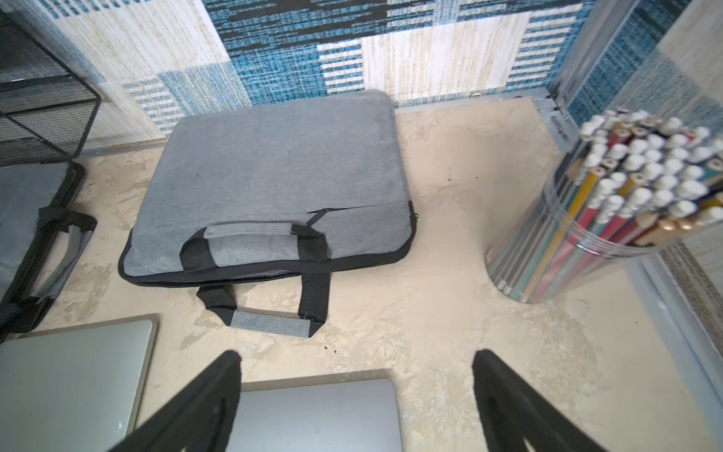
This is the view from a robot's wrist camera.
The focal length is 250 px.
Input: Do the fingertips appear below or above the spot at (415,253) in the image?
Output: below
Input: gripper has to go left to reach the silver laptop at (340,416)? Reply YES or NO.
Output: YES
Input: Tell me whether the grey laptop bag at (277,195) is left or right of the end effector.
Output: left
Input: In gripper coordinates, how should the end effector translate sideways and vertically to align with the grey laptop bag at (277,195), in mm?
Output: 119 millimetres left, 42 millimetres down
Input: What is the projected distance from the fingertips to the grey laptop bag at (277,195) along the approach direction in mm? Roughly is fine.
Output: approx. 284 millimetres
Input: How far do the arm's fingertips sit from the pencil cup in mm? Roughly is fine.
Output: approx. 199 millimetres
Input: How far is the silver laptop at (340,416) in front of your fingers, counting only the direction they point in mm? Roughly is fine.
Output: approx. 88 millimetres
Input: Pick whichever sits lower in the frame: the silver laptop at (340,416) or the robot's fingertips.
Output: the silver laptop at (340,416)
